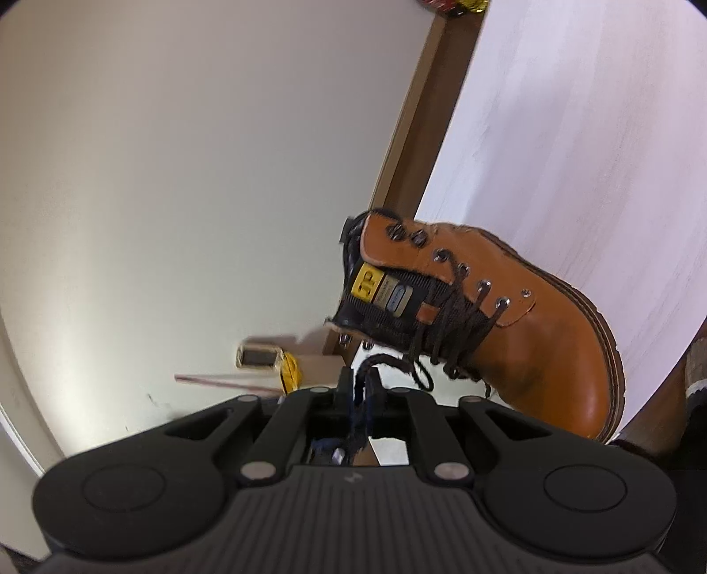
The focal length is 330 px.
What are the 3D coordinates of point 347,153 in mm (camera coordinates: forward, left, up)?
(1520, 43, 743)

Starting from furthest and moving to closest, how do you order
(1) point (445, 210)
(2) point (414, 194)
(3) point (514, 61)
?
(2) point (414, 194) > (1) point (445, 210) > (3) point (514, 61)

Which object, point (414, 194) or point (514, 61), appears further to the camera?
point (414, 194)

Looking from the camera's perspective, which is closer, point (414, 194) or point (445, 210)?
point (445, 210)

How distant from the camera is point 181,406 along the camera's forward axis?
2.037 meters

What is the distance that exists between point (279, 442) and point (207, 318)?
187.8cm

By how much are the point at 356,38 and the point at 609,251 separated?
1.546 m

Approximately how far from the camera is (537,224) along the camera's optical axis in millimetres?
276

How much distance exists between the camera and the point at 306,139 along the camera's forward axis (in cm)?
140.2

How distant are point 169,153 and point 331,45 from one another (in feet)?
2.899

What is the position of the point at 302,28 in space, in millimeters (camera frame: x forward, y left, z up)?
(1062, 237, 1219)

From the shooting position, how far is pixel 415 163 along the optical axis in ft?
4.949

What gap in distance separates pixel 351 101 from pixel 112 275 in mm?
1500

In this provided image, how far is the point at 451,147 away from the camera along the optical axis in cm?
38.3

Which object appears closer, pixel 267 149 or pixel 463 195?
pixel 463 195

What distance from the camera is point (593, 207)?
0.218 m

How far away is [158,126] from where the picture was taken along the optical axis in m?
1.087

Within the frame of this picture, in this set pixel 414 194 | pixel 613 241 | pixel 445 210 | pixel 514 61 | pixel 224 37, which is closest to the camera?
pixel 613 241

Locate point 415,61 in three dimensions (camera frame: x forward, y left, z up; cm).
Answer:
(131.9, -30.2, 122.7)

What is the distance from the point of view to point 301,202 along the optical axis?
1.582 metres

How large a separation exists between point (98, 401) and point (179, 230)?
4.843 feet

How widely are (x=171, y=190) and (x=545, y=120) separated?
1502 millimetres

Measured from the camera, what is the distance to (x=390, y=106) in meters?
1.438
